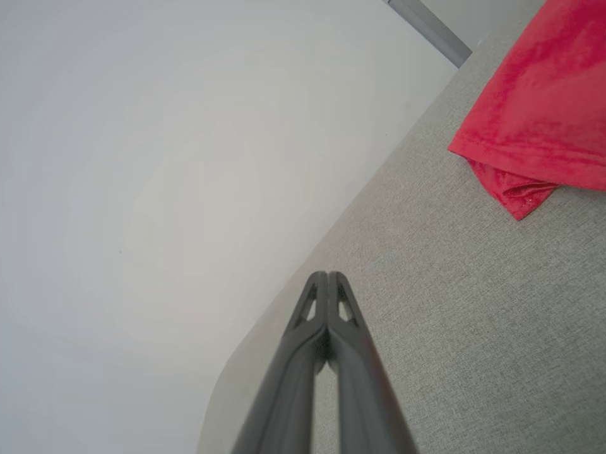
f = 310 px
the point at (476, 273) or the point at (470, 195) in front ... The point at (476, 273).
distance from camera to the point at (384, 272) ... 29.7 centimeters.
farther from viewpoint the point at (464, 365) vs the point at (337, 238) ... The point at (337, 238).
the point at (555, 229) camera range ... 17.0 centimeters.
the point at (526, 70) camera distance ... 19.2 centimeters.
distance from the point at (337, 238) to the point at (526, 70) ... 28.7 centimeters.
